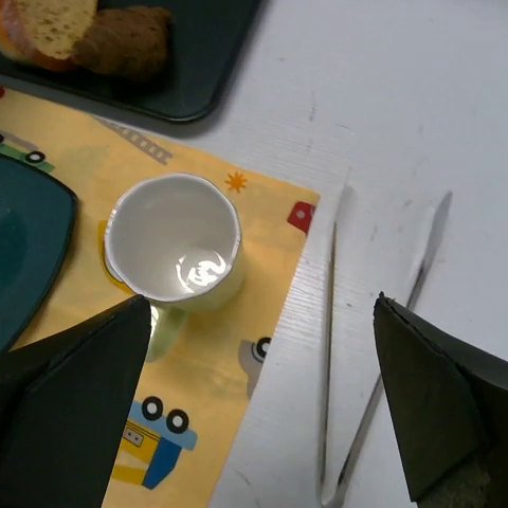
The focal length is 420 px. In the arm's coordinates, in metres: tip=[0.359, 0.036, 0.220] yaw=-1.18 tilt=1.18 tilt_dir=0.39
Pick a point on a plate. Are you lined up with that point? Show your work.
Plate: pixel (7, 216)
Where the gripper would land if lowered straight down: (271, 352)
Offset right in the picture: about -0.234 m
Offset up in the picture: about 0.114 m
Picture right, in the arm's axes = (cos(yaw), sin(yaw)) = (cos(-1.18), sin(-1.18)) = (0.381, -0.925)
Picture up, in the arm's axes = (-sin(yaw), cos(yaw)) = (0.925, 0.381)
Move = offset right * picture right + offset up * picture up = -0.234 * (0.381, -0.925) + 0.114 * (0.925, 0.381) = (0.016, 0.260) m
Goal = tip + move = (0.359, 0.036) + (0.016, 0.260) = (0.375, 0.296) m
Length of the move = sqrt(0.016^2 + 0.260^2) = 0.260 m
Lined up (within 0.02 m)? 0.260 >= 0.02, so no
